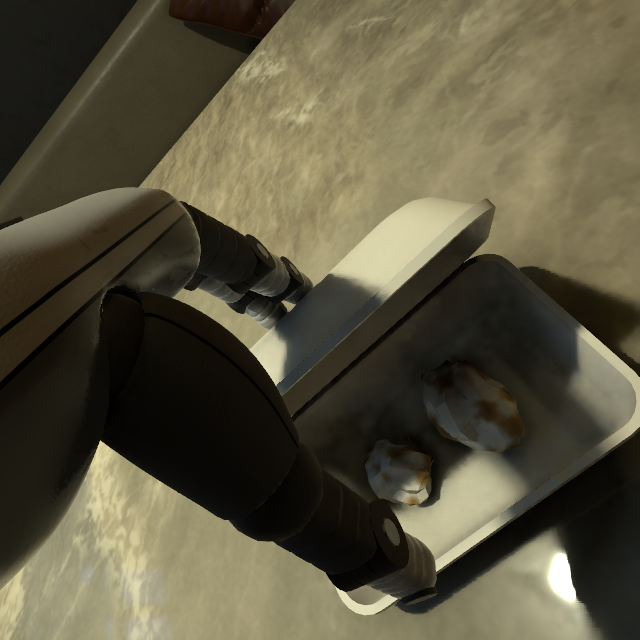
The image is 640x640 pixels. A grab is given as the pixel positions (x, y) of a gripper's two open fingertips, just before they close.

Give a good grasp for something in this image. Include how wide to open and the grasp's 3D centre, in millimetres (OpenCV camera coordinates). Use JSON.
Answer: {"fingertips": [[406, 423], [407, 520]], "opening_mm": 55, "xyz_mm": [51, 88, 286]}

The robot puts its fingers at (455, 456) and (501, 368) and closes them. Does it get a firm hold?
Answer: Yes

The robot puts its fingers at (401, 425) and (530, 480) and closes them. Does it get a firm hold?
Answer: No

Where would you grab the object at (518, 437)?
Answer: [[455, 463], [494, 354]]

